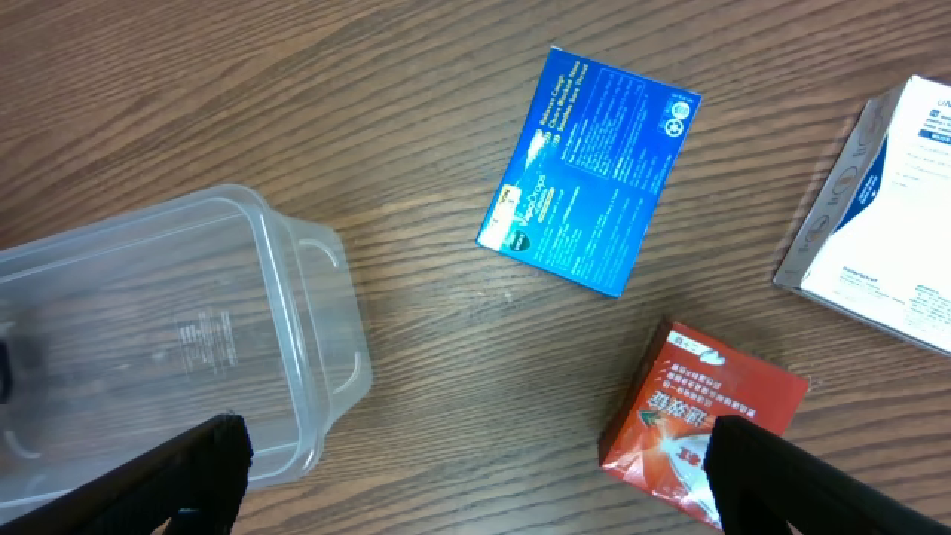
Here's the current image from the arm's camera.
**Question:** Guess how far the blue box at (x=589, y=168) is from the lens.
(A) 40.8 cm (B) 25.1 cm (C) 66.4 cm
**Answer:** B

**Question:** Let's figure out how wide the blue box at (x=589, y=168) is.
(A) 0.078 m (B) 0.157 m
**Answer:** A

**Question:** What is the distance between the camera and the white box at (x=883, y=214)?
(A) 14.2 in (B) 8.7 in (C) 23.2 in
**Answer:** B

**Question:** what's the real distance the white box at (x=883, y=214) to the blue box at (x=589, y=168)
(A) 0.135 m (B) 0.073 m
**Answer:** A

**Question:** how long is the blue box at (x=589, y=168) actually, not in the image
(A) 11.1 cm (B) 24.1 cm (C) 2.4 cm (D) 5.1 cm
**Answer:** A

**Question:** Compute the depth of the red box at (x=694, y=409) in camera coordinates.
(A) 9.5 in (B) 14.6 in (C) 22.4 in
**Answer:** A

